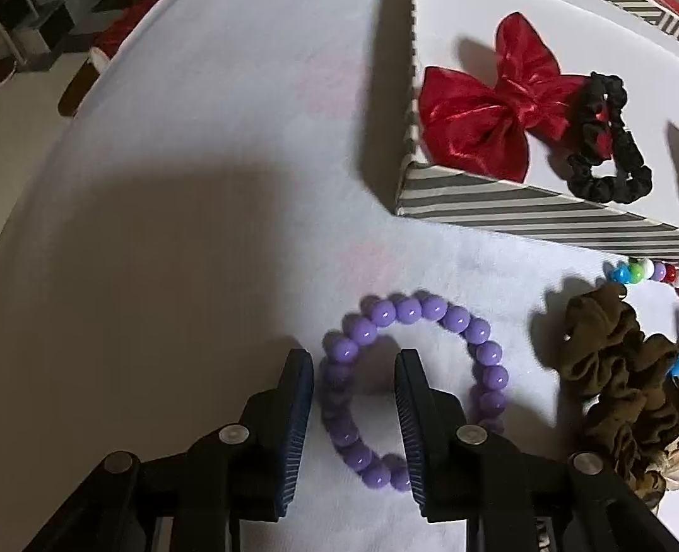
what is distance of the spot at (278, 38) to the camera
Use a full sentence. From where the picture was taken, the spot at (278, 38) is about 181 mm away.
What distance is the spot at (132, 342) from the camera at? Use a full sentence. Along the camera's viewing axis, the spot at (132, 342) is 130 mm out.
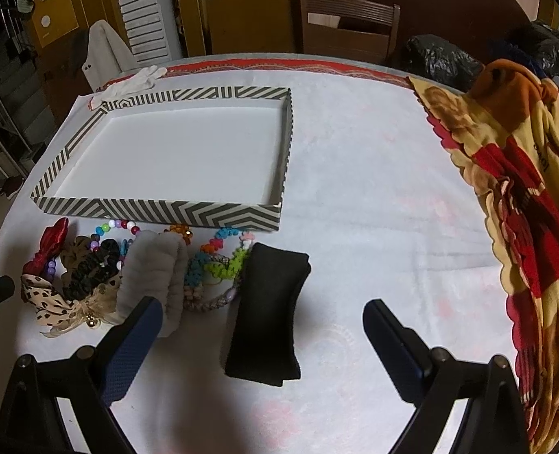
what is distance of the spot at (66, 200) to the camera
Use a full sentence. From where the picture was taken, the spot at (66, 200) is about 199 mm away.
What distance is the spot at (312, 145) from the camera at? Use a full sentence. Along the camera's viewing axis, the spot at (312, 145) is 308 mm out.
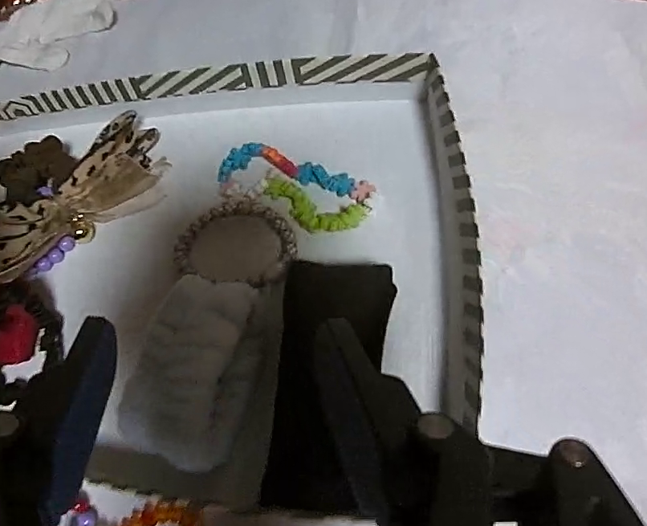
what is distance of the spot at (49, 316) to the camera
Use a full sentence. From where the picture was taken, the spot at (49, 316) is about 231 mm away.
What distance is the spot at (597, 249) from the camera at? Use a full sentence. Along the camera's viewing axis, the spot at (597, 249) is 235 mm out.
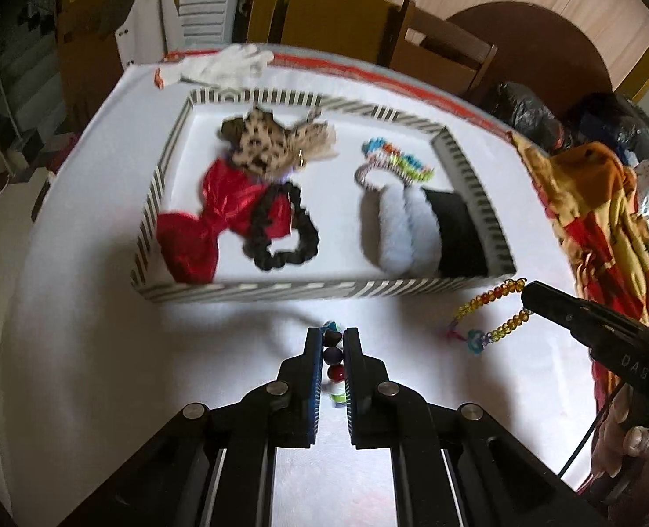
what is distance of the spot at (117, 248) to the camera
Use a full sentence. From where the picture was taken, the spot at (117, 248) is about 175 mm away.
What distance is the spot at (451, 170) from the camera at? Use a full sentence. Along the camera's viewing axis, the spot at (451, 170) is 311 mm out.
